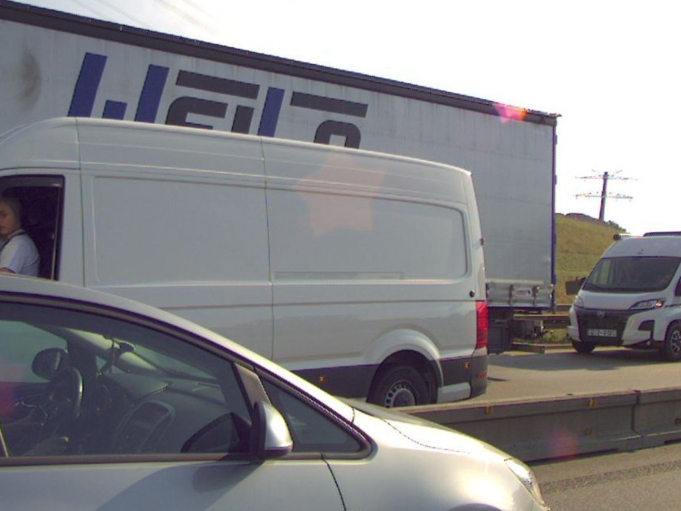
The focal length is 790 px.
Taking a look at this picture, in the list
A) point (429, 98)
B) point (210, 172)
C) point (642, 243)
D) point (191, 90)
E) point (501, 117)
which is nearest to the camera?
point (210, 172)

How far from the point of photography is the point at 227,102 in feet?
29.6

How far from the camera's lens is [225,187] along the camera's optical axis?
19.8 ft

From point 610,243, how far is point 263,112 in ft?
37.3

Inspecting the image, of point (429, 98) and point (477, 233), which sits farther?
point (429, 98)

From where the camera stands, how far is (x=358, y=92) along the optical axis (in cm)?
1035

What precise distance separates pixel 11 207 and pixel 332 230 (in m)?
2.73

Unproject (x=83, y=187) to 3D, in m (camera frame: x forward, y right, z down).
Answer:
(5.65, -1.91, -0.49)

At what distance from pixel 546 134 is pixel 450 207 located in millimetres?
5783

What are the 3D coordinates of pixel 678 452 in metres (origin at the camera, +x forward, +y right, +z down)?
(7.43, 2.87, 1.64)

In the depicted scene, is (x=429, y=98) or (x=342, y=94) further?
(x=429, y=98)

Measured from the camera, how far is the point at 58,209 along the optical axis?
543 cm

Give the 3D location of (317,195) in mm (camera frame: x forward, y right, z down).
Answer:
(6613, -214, -486)

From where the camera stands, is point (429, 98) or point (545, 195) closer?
point (429, 98)

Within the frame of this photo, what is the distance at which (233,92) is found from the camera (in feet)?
29.6

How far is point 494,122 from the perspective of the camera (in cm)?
1224

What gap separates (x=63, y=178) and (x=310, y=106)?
5.10 m

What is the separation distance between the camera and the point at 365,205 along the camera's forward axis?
274 inches

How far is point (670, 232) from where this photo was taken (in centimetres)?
1785

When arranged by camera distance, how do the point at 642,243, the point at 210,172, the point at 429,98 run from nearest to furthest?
the point at 210,172, the point at 429,98, the point at 642,243

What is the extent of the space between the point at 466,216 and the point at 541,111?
18.5ft

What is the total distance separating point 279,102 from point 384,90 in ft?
5.67

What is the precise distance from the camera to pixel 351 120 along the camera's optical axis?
33.4 feet
